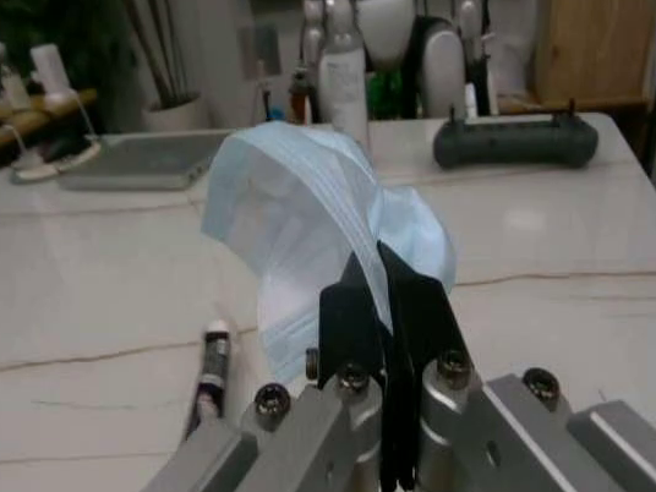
Is point column 574, row 224 more distant from the camera than 20 centimetres?
Answer:
Yes
How far is point column 157, row 63 from point column 574, row 224 in centimetres?
Answer:
280.8 centimetres
How far is point column 439, row 149 to point column 632, row 367 in centimetres?
Answer:
35.0 centimetres
In this picture, how far from the camera is point column 83, row 382 in centimetres?
Answer:
38.5 centimetres
Estimate depth: point column 632, row 367. [centimetres]
Answer:
30.1 centimetres
depth of point column 157, row 63
[centimetres]
Answer:
269.5 centimetres
How far away from the viewer does point column 66, row 219 sit in centimetres?
Answer:
69.3 centimetres
How long would a straight line from point column 83, row 382 to point column 648, row 113 be in centimetres?
Answer:
221.8 centimetres
